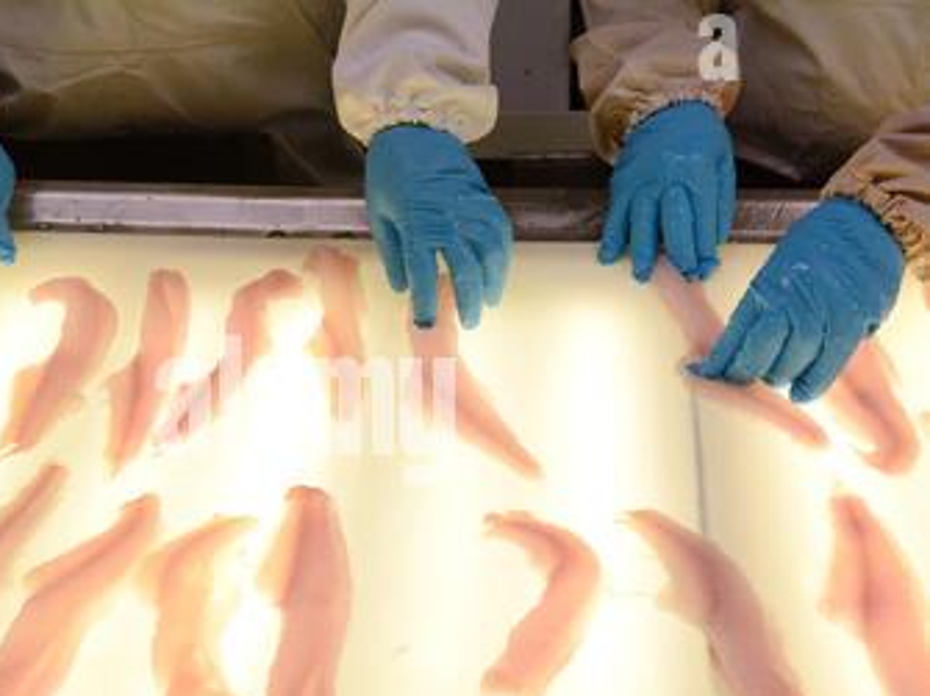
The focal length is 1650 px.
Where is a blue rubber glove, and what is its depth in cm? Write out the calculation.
Pixel: (812, 303)
Opposite edges: (739, 384), (881, 223)
Apparent size = √((881 − 739)² + (384 − 223)²) = 215 px
Actual size ≈ 16.1 cm
Depth = focal length × actual size ÷ apparent size = 1650 × 16.1 ÷ 215 = 123.6 cm
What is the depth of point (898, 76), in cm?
144.8
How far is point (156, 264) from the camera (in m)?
1.359
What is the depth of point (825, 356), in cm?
123.9
